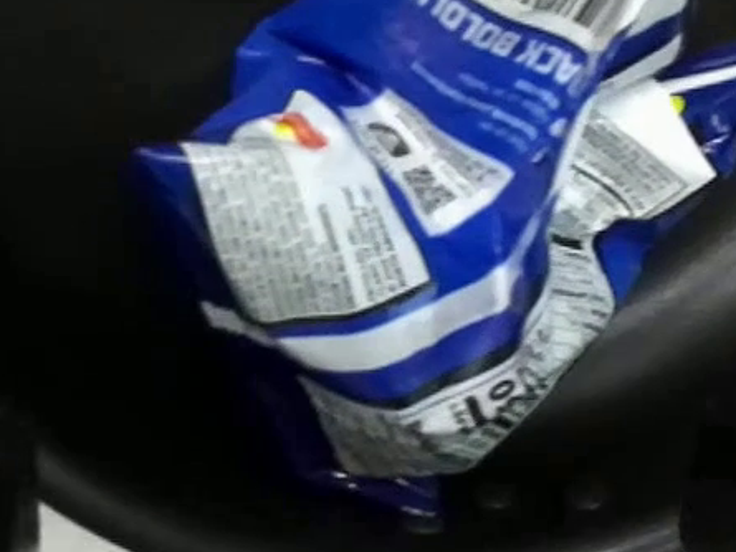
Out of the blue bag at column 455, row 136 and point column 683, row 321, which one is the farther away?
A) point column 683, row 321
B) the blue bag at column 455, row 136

A

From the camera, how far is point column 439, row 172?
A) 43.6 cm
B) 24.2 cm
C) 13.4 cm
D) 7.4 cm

B

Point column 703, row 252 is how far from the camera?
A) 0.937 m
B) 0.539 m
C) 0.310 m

C

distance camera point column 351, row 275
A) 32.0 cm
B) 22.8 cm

B

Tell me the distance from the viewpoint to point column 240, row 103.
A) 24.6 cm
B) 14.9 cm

A

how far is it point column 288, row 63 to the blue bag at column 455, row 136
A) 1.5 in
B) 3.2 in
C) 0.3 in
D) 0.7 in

A

